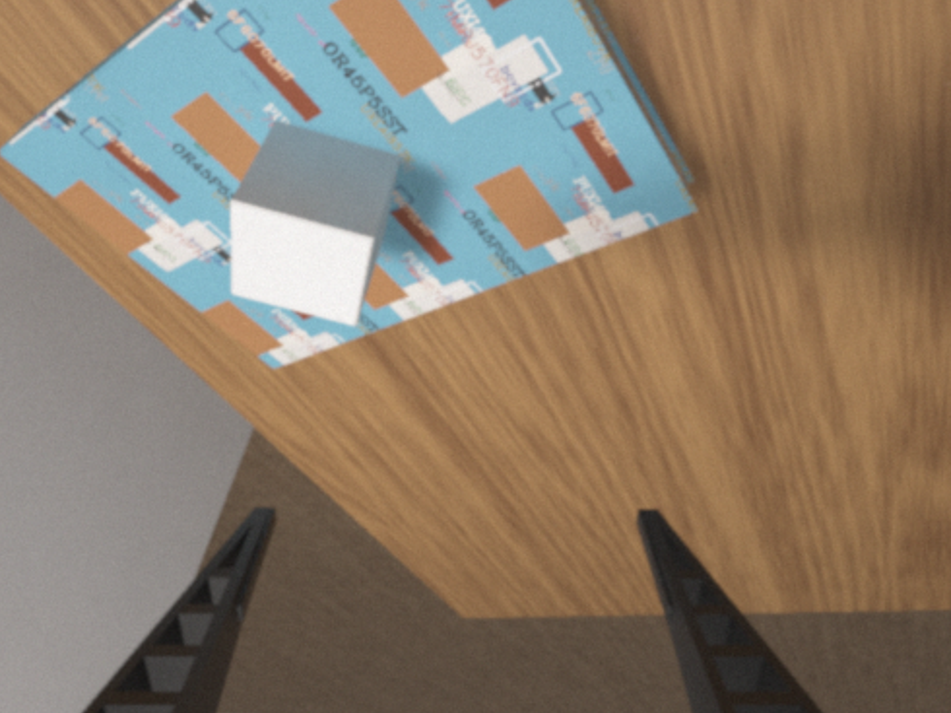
What's the along-axis gap between the gripper tips and the book near column 385, row 59?
[a] 18.2 centimetres
[b] 58.1 centimetres
[c] 32.6 centimetres
[d] 10.2 centimetres
d
Compute the distance along the gripper's forward axis from the finger tips to the cube near column 311, row 222.
[a] 2.7 centimetres
[b] 4.5 centimetres
[c] 13.0 centimetres
[d] 7.6 centimetres
d
How far ahead of your fingertips is pixel column 948, row 370, counting only the way the gripper faces?
[a] 27.8 centimetres
[b] 14.1 centimetres
b
